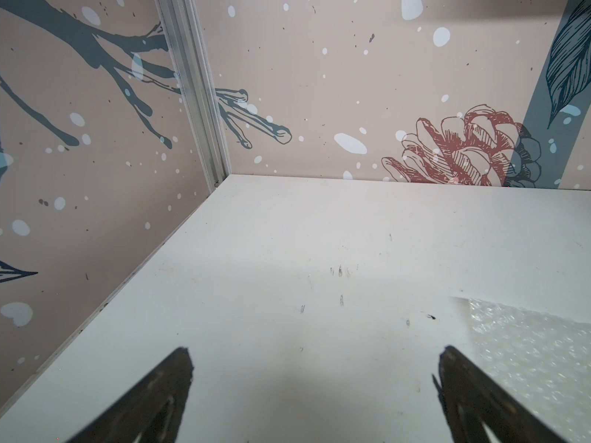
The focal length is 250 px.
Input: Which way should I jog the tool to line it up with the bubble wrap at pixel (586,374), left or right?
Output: right
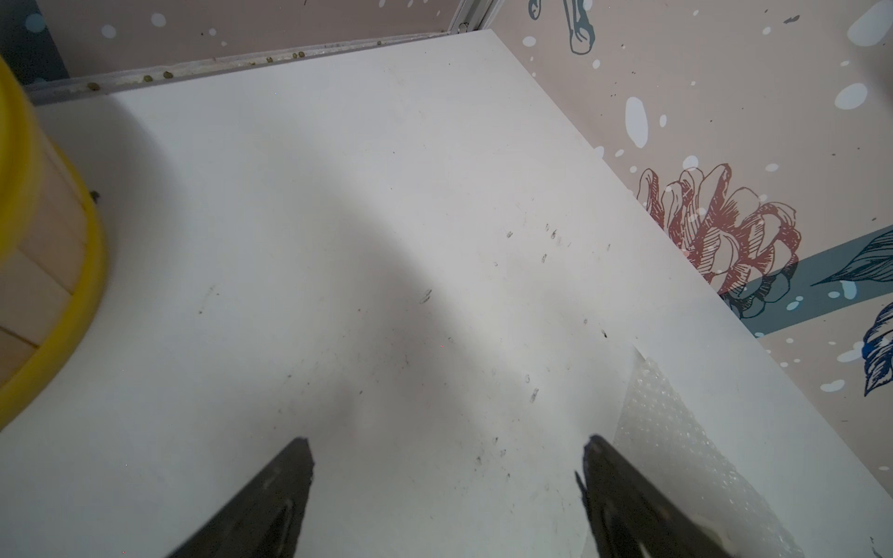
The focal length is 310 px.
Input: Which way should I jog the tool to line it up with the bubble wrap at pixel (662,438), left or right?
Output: right
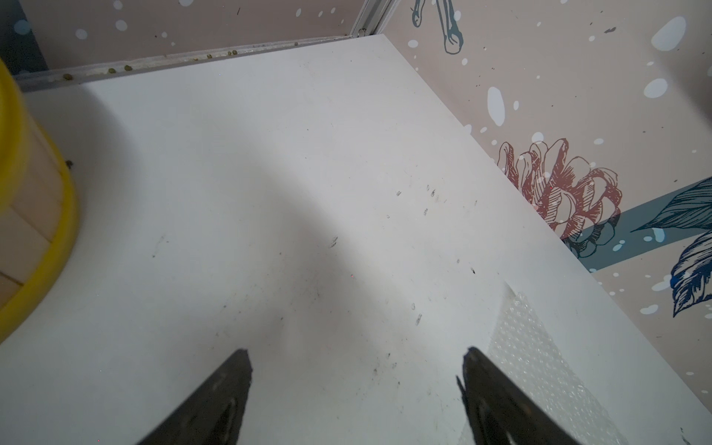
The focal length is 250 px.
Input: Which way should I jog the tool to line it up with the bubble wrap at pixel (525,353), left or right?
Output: right
